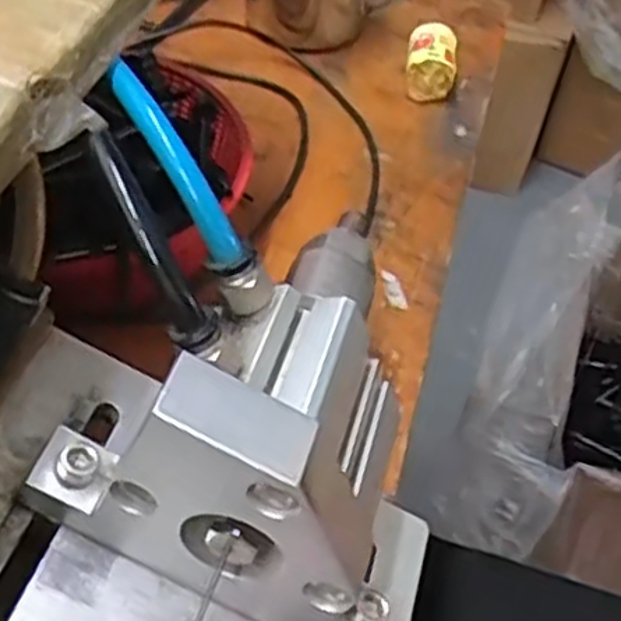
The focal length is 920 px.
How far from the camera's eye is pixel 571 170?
1774 millimetres

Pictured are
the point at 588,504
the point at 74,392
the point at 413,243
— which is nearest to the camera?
the point at 74,392

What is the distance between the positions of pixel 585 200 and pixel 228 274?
2.290 feet

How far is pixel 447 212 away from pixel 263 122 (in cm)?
10.4

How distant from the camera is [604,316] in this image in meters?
0.978

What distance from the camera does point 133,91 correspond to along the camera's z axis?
0.806 feet

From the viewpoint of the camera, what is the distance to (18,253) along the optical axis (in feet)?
0.835

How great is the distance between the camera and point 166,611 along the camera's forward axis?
24.9cm

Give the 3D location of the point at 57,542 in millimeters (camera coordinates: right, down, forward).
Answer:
(-68, 62, 248)

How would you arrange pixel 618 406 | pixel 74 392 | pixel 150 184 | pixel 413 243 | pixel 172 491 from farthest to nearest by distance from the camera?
pixel 618 406 > pixel 413 243 > pixel 150 184 > pixel 74 392 > pixel 172 491

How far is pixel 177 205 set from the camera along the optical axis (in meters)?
0.369

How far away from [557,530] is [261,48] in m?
0.430

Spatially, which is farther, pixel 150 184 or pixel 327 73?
pixel 327 73

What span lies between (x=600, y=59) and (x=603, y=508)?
93.8 centimetres

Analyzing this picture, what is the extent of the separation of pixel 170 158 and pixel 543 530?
0.554 meters

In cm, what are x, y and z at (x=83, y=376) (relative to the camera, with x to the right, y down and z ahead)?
(-7.0, 2.0, 28.1)

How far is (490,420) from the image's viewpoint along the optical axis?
73.8cm

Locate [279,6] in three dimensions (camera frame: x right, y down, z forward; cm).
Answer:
(-1.7, -16.9, 50.6)

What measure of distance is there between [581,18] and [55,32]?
1334mm

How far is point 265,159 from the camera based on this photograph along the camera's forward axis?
0.435 metres

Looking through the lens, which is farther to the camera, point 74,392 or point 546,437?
point 546,437

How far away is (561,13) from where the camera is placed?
1419 millimetres
